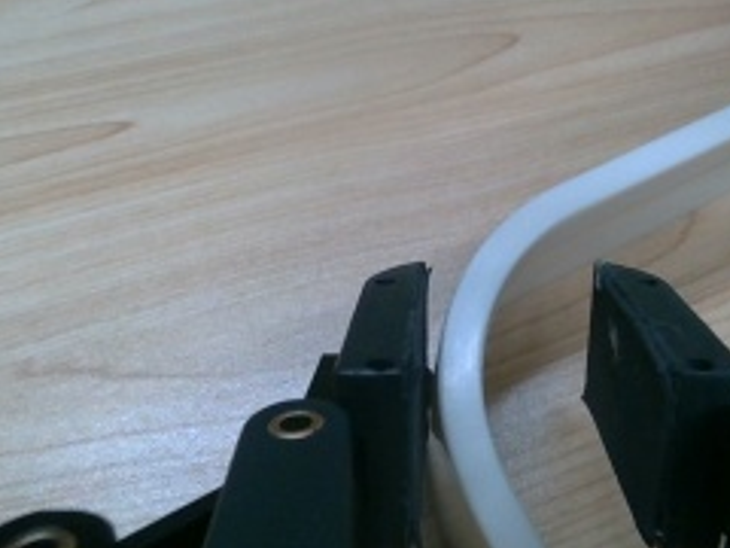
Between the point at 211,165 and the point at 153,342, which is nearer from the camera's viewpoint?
the point at 153,342

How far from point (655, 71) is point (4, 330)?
158 mm

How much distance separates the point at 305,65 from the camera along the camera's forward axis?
170 mm

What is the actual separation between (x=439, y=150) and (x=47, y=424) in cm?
9.6

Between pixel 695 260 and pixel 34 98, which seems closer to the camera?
pixel 695 260

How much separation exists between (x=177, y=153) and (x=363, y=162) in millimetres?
42

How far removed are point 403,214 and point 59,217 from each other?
7.3 centimetres

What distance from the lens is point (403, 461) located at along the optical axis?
0.074m

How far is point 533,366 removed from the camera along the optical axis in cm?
12.3

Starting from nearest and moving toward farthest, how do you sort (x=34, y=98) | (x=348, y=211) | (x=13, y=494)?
(x=13, y=494)
(x=348, y=211)
(x=34, y=98)

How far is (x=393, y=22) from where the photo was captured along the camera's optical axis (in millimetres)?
177

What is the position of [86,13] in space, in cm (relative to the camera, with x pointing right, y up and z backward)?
(-7.3, 6.9, -18.5)

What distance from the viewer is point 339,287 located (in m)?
0.135

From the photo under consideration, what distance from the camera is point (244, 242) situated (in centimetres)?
14.3

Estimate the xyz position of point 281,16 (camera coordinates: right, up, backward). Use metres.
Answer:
(-0.022, 0.068, -0.180)

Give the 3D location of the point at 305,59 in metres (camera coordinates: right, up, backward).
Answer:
(-0.014, 0.054, -0.171)

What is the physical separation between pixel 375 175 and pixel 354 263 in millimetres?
24

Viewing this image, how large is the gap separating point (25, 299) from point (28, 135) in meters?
0.045

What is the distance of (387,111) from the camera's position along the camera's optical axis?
160 millimetres

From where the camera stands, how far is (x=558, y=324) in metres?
0.127

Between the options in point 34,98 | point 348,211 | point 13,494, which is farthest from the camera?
point 34,98

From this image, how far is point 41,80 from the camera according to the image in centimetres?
17.2

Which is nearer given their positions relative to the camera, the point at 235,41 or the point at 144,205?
the point at 144,205
